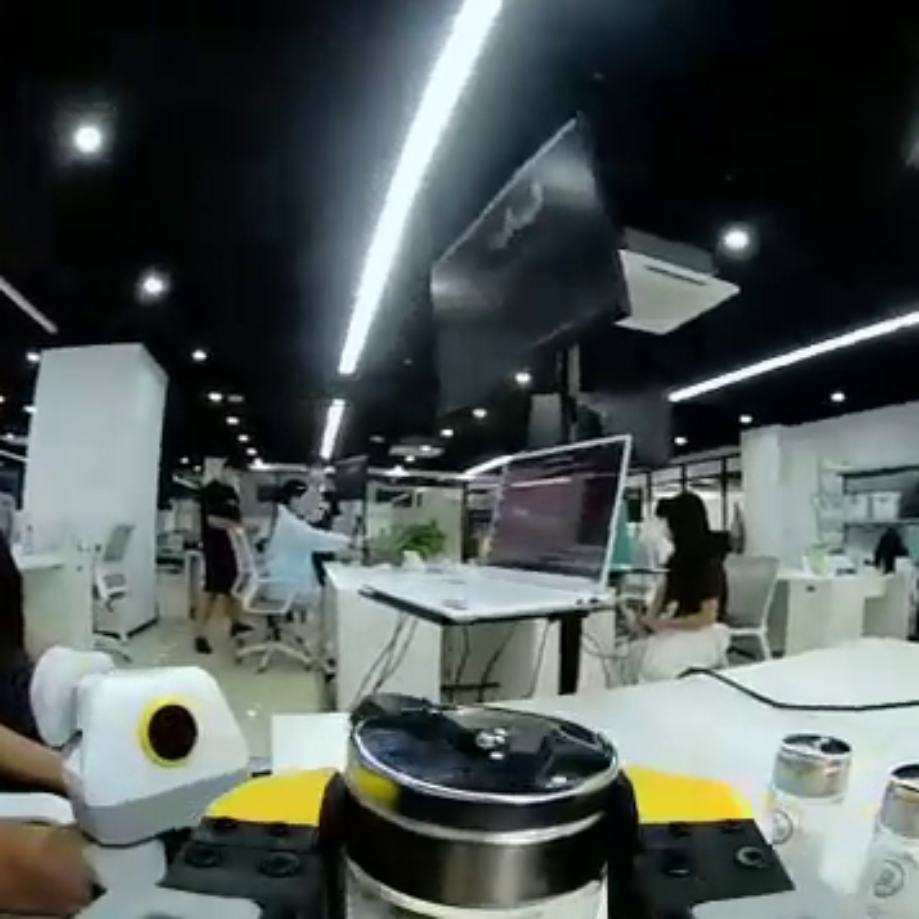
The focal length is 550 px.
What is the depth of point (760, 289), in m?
3.346
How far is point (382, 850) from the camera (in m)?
0.082
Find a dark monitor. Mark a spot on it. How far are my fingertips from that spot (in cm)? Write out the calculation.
Where the fingertips would meet: pixel (524, 751), depth ~ 12.8 cm
Dark monitor: pixel (562, 492), depth ~ 88.1 cm
Forward = object depth - fingertip depth = 88.1 - 12.8 = 75.3 cm
Right of the fingertips ~ 12.4 cm
Down from the fingertips ~ -11.6 cm
Total distance = sqrt(forward**2 + right**2 + down**2) = sqrt(75.3**2 + 12.4**2 + (-11.6)**2) = 77.2 cm
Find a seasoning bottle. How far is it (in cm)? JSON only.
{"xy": [812, 763], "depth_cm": 22.0}
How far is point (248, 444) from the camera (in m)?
5.961
